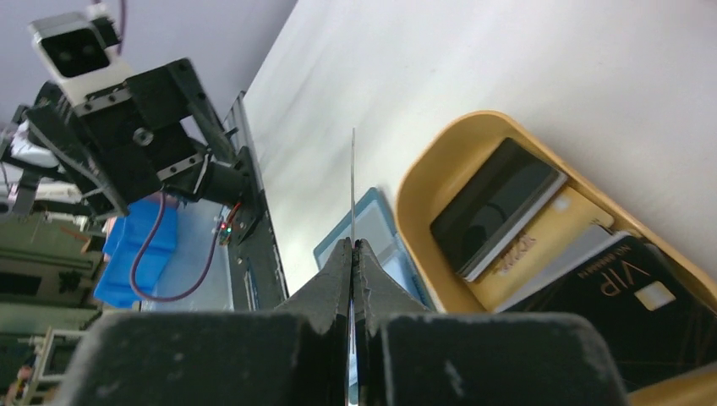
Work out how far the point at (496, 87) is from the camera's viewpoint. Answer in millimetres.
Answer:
~281 mm
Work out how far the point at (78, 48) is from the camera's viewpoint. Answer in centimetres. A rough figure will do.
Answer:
~31 cm
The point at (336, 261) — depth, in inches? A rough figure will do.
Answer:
~4 in
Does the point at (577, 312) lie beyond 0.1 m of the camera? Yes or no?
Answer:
yes
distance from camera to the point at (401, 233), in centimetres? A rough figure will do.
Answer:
~25 cm
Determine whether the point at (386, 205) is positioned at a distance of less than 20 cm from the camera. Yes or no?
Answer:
no
